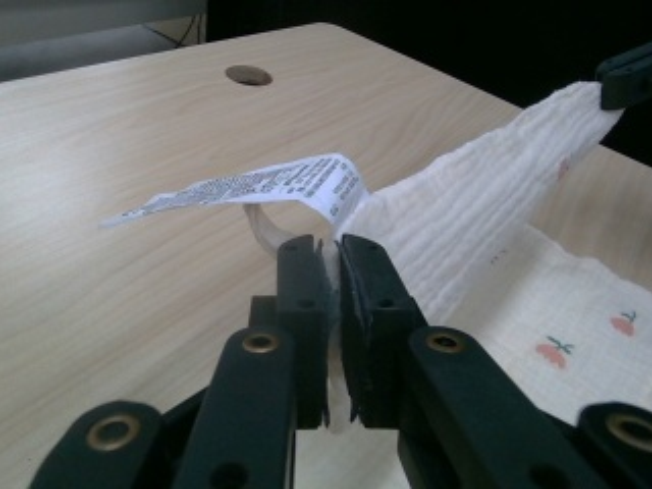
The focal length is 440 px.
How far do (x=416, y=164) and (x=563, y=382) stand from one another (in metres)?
0.212

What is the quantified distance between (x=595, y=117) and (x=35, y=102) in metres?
0.394

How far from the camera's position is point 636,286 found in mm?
338

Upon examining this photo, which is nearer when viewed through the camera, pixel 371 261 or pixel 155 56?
pixel 371 261

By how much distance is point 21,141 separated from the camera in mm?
293

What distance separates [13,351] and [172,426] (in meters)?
0.175

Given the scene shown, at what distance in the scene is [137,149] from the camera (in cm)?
31.7

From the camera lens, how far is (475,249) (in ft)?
0.629

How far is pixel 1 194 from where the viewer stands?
25.2 centimetres

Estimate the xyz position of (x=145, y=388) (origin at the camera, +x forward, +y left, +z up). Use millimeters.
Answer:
(192, 81, -65)

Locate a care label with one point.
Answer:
(261,188)

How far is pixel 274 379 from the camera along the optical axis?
0.204 ft

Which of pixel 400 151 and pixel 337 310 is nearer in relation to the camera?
pixel 337 310

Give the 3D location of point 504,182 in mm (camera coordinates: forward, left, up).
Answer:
(213, -82, 29)

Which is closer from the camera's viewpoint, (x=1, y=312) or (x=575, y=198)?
(x=1, y=312)

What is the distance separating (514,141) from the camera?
225mm

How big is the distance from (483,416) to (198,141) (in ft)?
1.075

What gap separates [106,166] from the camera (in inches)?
11.67
